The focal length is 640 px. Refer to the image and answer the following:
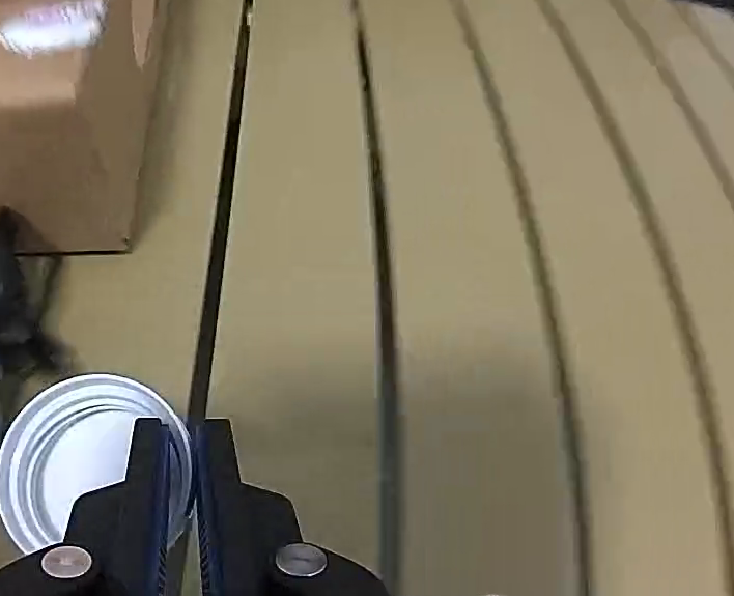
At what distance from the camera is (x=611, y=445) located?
0.621ft

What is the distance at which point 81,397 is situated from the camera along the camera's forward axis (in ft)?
0.39

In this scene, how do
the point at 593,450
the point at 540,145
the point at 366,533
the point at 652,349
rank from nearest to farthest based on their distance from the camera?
the point at 366,533 < the point at 593,450 < the point at 652,349 < the point at 540,145

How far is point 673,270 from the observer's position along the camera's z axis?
0.23 metres

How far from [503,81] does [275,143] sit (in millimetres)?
118

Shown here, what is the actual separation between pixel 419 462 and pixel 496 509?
27mm

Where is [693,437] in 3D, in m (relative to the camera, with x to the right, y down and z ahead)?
(0.114, 0.046, 0.193)

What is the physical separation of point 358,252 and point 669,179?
0.499ft

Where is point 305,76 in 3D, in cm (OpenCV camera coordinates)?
(-2.5, -10.1, 27.8)

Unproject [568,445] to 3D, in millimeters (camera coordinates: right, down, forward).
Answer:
(65, 45, 188)

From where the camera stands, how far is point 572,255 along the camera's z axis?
0.23m

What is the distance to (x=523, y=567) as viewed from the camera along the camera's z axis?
166 millimetres

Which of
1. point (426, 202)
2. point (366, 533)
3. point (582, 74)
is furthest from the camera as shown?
point (582, 74)

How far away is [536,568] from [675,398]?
3.07 inches

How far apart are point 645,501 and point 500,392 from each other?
0.06 metres

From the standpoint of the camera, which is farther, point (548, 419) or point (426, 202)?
point (426, 202)

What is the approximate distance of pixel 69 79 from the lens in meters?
0.15

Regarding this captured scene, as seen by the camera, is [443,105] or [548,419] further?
[443,105]

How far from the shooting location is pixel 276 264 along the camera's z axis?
0.22m

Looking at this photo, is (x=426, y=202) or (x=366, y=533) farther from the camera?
(x=426, y=202)

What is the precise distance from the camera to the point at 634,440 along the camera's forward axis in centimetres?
19.1

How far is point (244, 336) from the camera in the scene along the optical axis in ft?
0.65

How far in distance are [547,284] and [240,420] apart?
4.58 inches
